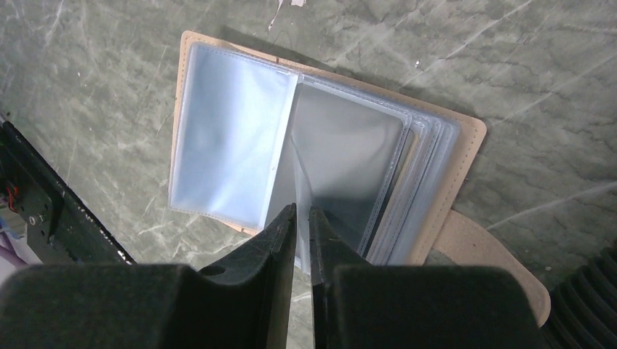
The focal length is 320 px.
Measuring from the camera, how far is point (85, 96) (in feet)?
0.847

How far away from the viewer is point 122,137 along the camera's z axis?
24.8 cm

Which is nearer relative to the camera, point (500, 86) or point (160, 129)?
point (500, 86)

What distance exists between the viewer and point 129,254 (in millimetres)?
284

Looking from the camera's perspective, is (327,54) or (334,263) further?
(327,54)

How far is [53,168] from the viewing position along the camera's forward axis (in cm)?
31.3

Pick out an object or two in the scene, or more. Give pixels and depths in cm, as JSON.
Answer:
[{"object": "counter", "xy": [510, 73], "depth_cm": 12.2}, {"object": "card holder", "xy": [225, 138], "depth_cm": 17.8}]

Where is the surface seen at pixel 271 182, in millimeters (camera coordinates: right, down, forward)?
(-24, 6, 179)

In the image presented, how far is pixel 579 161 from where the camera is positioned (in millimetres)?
119

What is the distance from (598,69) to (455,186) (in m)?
0.064

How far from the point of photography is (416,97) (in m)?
0.141

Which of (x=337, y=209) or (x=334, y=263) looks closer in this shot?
(x=334, y=263)

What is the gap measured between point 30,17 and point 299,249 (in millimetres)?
308

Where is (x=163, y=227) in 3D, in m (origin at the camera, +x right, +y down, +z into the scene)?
(-0.120, 0.043, 0.250)

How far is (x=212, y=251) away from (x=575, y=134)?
218mm

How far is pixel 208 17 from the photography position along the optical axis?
18.2 cm

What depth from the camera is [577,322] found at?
10.7 cm

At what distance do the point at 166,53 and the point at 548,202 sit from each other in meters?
0.225
